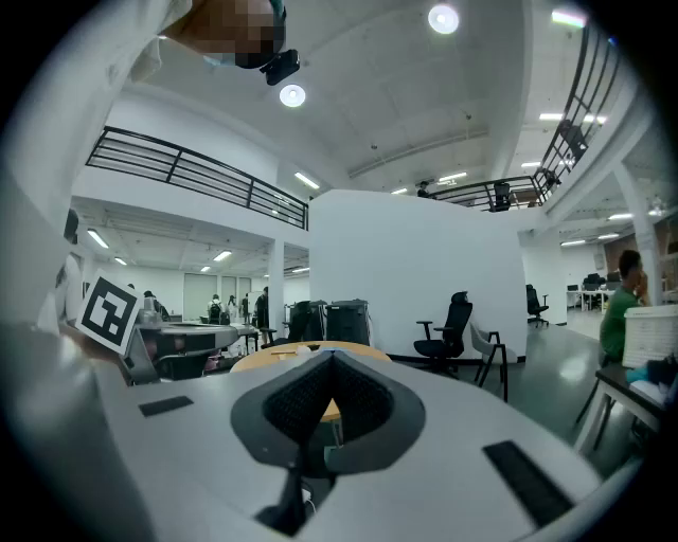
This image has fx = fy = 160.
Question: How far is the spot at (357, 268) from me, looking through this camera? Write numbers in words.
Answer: nine feet

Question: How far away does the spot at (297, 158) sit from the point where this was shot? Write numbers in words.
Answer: twelve feet

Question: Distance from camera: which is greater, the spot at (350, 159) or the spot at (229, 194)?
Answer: the spot at (350, 159)

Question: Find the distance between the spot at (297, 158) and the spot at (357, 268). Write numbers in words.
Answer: eleven feet

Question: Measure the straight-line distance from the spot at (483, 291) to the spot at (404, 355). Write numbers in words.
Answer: five feet

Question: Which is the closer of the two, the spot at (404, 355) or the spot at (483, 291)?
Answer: the spot at (483, 291)

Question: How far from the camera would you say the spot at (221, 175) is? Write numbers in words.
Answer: eight feet

